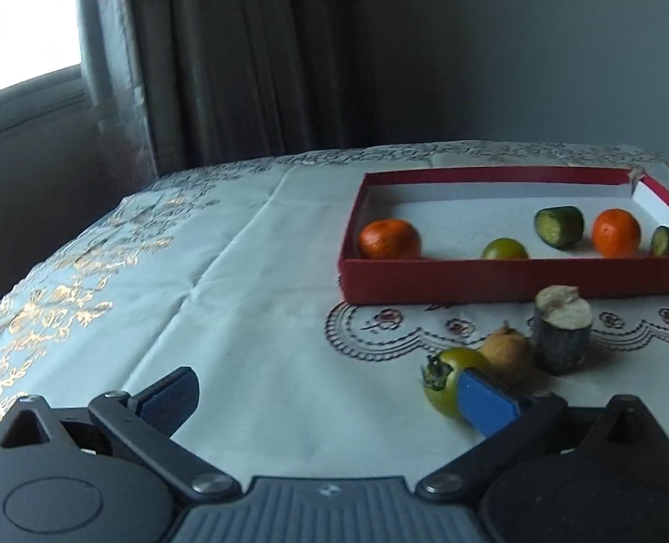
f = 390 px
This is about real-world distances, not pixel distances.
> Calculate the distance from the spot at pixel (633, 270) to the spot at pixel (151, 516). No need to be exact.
approximately 0.28 meters
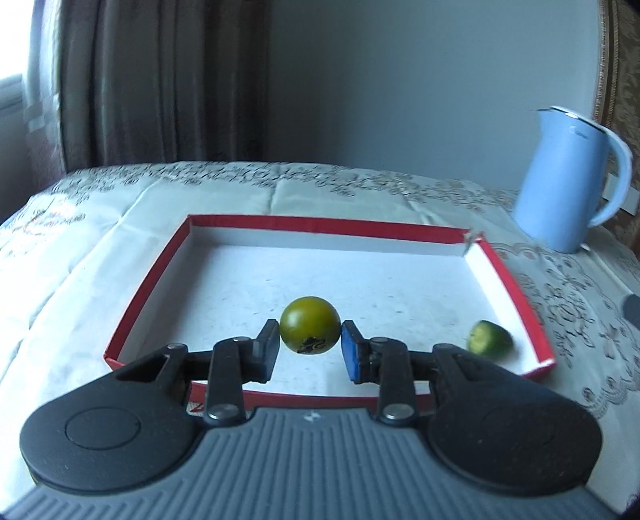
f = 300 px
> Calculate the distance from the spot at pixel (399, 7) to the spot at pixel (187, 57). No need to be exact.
approximately 0.74 meters
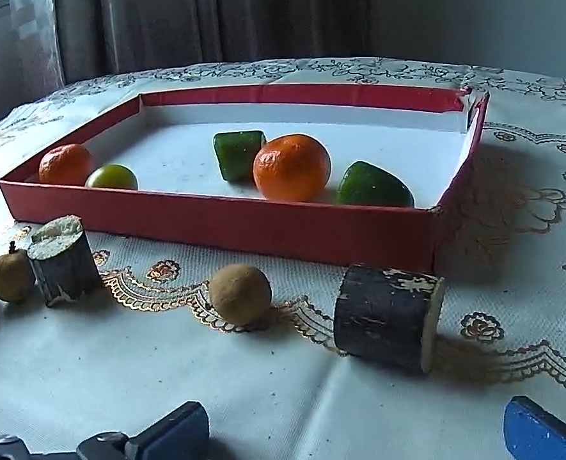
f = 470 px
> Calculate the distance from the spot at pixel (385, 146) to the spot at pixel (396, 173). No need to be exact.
approximately 0.04 meters
